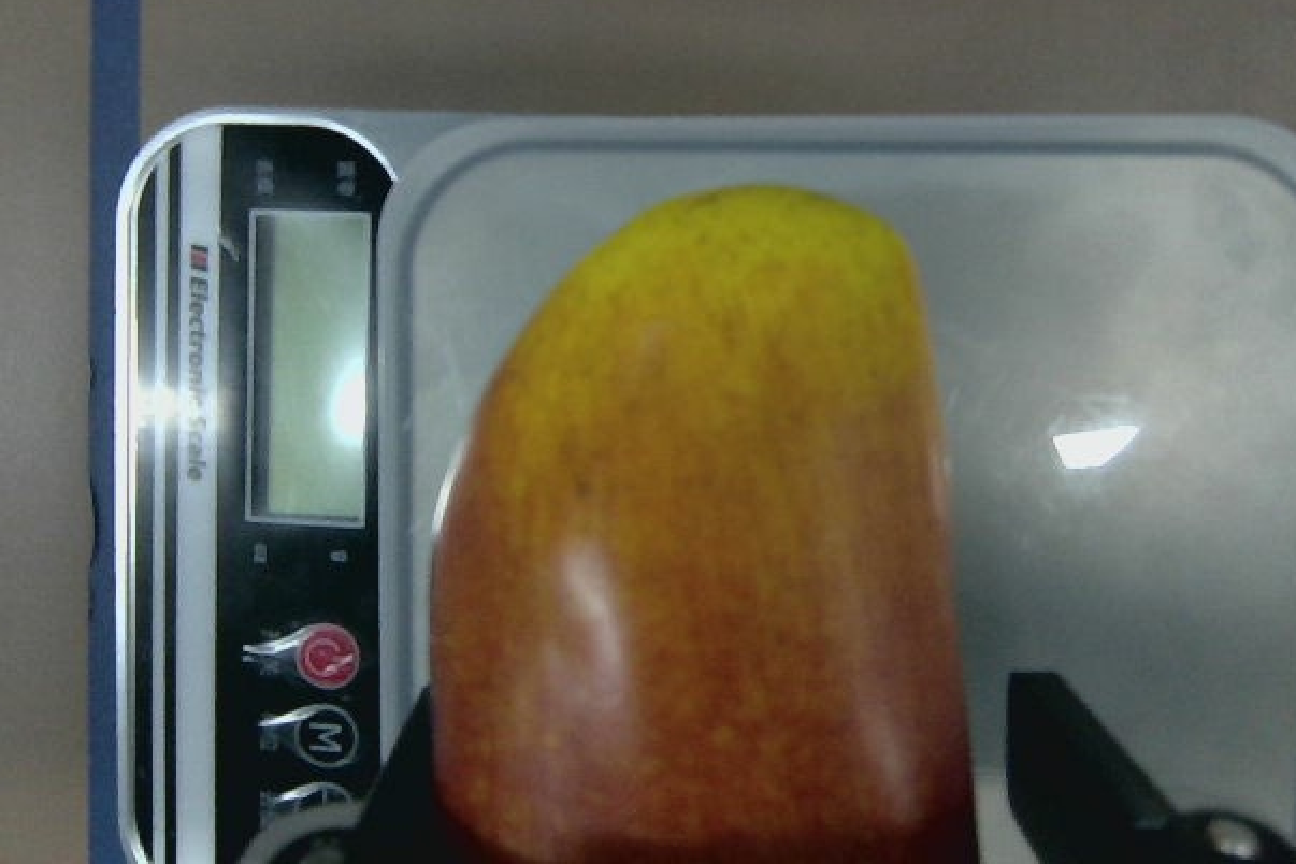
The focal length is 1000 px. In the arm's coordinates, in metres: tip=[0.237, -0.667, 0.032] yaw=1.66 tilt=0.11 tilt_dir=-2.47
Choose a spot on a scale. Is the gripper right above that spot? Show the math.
Scale: at (1129, 274)
Spot straight below the gripper: (736, 709)
Error right in the picture ~ 0.059 m
Error up in the picture ~ 0.068 m
Picture right, in the arm's axes = (cos(yaw), sin(yaw)) = (cos(1.66), sin(1.66)) = (-0.089, 0.996)
Picture up, in the arm's axes = (-sin(yaw), cos(yaw)) = (-0.996, -0.089)
Move = error right * picture right + error up * picture up = 0.059 * (-0.089, 0.996) + 0.068 * (-0.996, -0.089) = (-0.073, 0.053) m
Goal = tip + move = (0.237, -0.667) + (-0.073, 0.053) = (0.164, -0.614) m
Distance to move = sqrt((-0.073)**2 + 0.053**2) = 0.090 m
Lined up (within 0.02 m)? 0.090 >= 0.02, so no
